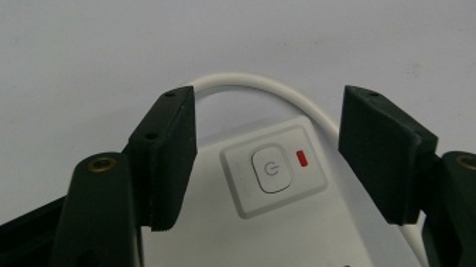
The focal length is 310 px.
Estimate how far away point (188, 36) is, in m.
0.177
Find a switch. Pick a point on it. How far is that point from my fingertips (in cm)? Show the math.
Where the fingertips would meet: pixel (274, 127), depth ≈ 11.4 cm
Switch: pixel (270, 165), depth ≈ 12.5 cm
Ahead = object depth − fingertip depth = 12.5 − 11.4 = 1.1 cm
Right of the fingertips ≈ -0.1 cm
Down from the fingertips ≈ 1.6 cm
Distance = √(ahead² + right² + down²) = √(1.1² + (-0.1)² + 1.6²) = 1.9 cm
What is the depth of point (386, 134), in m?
0.085
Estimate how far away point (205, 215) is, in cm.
11.9
